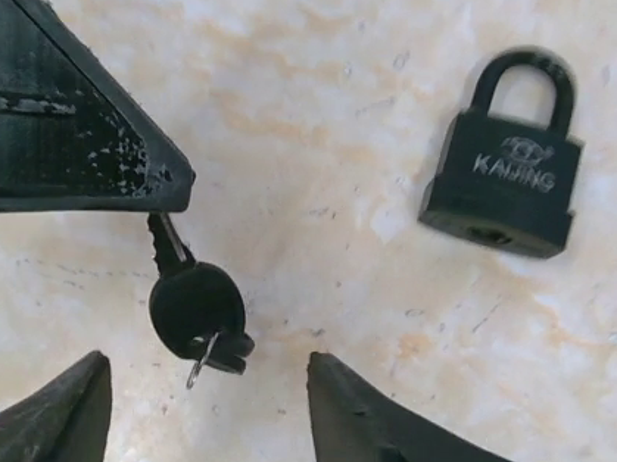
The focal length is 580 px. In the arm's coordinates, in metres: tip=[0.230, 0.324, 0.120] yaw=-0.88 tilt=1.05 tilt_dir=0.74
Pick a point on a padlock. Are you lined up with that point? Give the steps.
Padlock: at (498, 193)
Spot straight below the gripper: (220, 367)
Error right in the image ≈ 0.105 m
Error up in the image ≈ 0.070 m
Image right, in the arm's axes = (cos(yaw), sin(yaw)) = (cos(-0.88), sin(-0.88)) = (0.637, -0.771)
Image up, in the arm's axes = (-sin(yaw), cos(yaw)) = (0.771, 0.637)
Move = error right × image right + error up × image up = 0.105 × (0.637, -0.771) + 0.070 × (0.771, 0.637) = (0.121, -0.036) m
Target = tip + move = (0.230, 0.324) + (0.121, -0.036) = (0.351, 0.288) m
Length of the move = √(0.121² + (-0.036)²) = 0.126 m
Lined up (within 0.02 m)? 0.126 ≥ 0.02, so no
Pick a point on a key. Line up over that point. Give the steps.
Key: at (196, 303)
Spot straight below the gripper: (220, 367)
Error right in the image ≈ -0.007 m
Error up in the image ≈ 0.017 m
Image right, in the arm's axes = (cos(yaw), sin(yaw)) = (cos(-0.88), sin(-0.88)) = (0.637, -0.771)
Image up, in the arm's axes = (-sin(yaw), cos(yaw)) = (0.771, 0.637)
Move = error right × image right + error up × image up = -0.007 × (0.637, -0.771) + 0.017 × (0.771, 0.637) = (0.009, 0.016) m
Target = tip + move = (0.230, 0.324) + (0.009, 0.016) = (0.239, 0.340) m
Length of the move = √(0.009² + 0.016²) = 0.018 m
Lined up already (within 0.02 m)? 0.018 < 0.02, so yes
